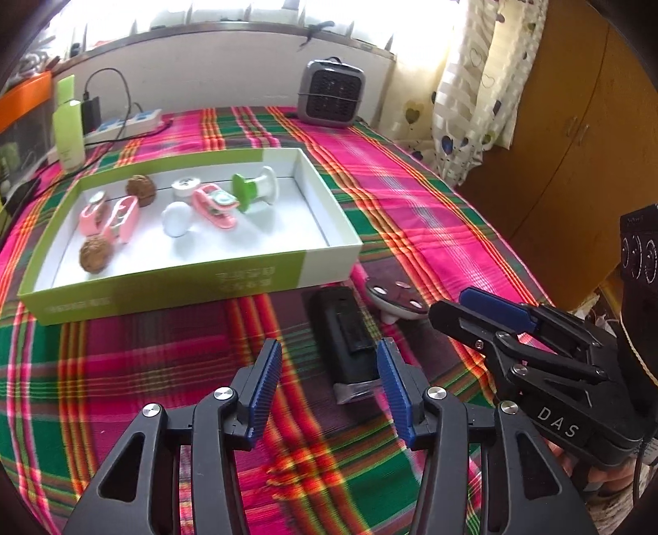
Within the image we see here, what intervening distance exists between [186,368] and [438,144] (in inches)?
26.17

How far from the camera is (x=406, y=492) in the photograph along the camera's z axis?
0.096 m

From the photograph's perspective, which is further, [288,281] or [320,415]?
[288,281]

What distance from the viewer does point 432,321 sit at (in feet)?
0.456

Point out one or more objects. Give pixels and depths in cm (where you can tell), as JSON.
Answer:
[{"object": "grey heater", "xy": [332, 93], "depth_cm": 36.7}, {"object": "wooden cabinet", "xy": [580, 137]}, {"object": "green bottle", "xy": [68, 127]}]

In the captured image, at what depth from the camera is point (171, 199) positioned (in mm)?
195

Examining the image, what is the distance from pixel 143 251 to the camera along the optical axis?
15.3cm

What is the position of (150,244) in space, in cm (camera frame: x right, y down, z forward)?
(-13.7, -2.8, 15.9)

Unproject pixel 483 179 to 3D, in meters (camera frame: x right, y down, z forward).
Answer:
(0.631, -0.411, 0.840)

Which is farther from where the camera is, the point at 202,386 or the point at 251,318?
the point at 251,318

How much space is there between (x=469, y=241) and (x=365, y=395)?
22.8cm

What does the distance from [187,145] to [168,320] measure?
0.264 metres

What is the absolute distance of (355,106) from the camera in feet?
1.297

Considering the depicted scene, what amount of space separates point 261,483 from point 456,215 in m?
0.342

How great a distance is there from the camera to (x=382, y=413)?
12.6cm

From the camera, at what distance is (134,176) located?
0.539ft

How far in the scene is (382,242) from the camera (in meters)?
0.220

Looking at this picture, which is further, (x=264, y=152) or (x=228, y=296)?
(x=264, y=152)
